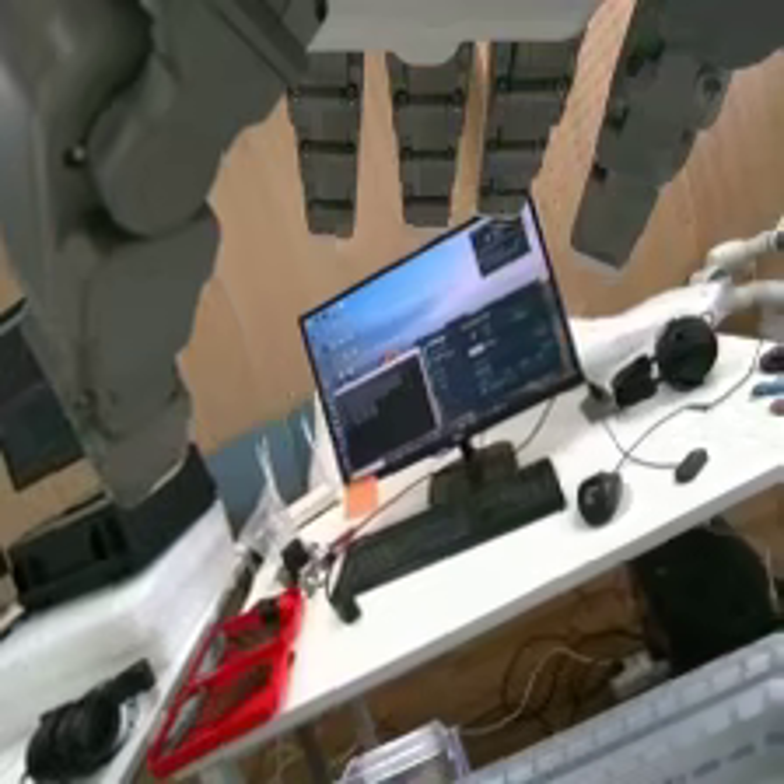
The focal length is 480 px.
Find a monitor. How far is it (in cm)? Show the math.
Location: (467, 334)
Edges: (320, 390), (557, 295)
Apparent span = sqrt((557 - 320)^2 + (390 - 295)^2) = 255 px
Physical span: about 53.0 cm
Depth = focal length * physical span / apparent span = 480 * 53.0 / 255 = 99.8 cm
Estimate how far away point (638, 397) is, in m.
0.99
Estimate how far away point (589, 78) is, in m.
2.39
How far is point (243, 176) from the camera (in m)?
2.63
